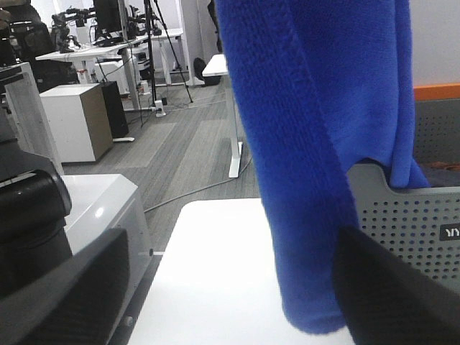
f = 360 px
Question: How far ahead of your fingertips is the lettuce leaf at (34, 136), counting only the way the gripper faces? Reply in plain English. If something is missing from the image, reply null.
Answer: null

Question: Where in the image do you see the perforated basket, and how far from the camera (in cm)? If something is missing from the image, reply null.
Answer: (405, 215), 35.8 cm

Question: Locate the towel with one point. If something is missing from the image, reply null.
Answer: (310, 158)

